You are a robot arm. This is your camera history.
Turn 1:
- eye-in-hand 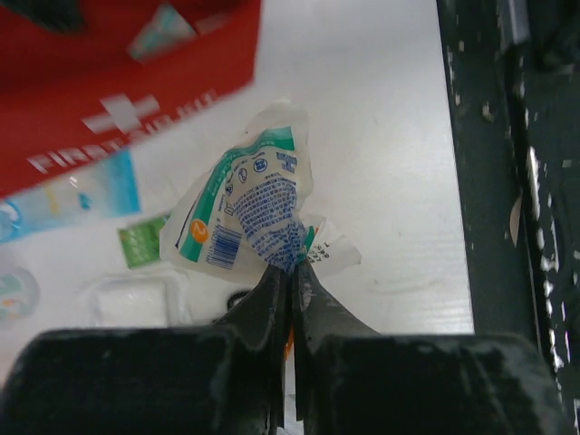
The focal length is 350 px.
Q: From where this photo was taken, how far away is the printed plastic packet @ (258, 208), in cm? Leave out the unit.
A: 12.7
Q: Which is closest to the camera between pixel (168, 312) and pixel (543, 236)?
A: pixel (543, 236)
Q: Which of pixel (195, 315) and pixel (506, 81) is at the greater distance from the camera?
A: pixel (195, 315)
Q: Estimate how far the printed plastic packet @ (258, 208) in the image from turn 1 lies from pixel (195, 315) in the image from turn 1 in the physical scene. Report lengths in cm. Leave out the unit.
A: 20.1
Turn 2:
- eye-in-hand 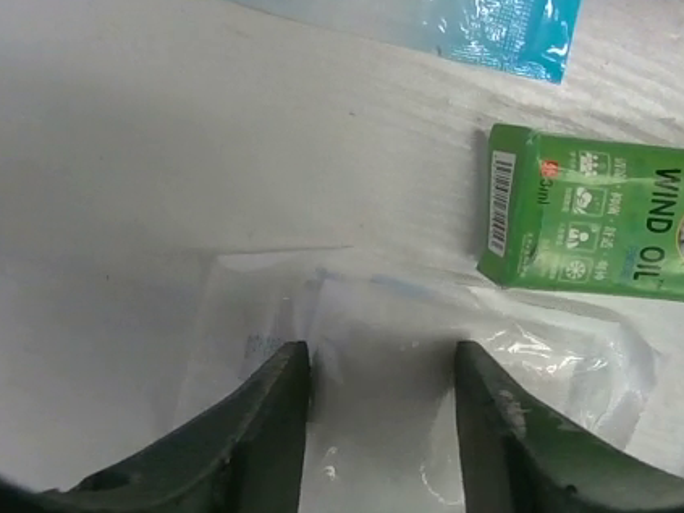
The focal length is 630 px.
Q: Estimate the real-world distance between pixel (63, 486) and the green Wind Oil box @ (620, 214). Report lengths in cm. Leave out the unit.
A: 14.7
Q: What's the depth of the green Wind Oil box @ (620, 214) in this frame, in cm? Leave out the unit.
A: 13.0
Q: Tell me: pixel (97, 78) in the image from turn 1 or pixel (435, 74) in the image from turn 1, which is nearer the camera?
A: pixel (97, 78) in the image from turn 1
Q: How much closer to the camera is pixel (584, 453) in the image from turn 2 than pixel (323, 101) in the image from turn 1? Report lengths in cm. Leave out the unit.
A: 19.4
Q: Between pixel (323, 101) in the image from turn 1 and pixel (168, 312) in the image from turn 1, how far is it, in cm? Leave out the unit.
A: 21.2
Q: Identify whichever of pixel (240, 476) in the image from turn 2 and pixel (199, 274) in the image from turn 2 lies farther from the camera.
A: pixel (199, 274) in the image from turn 2
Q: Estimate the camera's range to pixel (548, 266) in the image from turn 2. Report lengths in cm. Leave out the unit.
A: 13.3
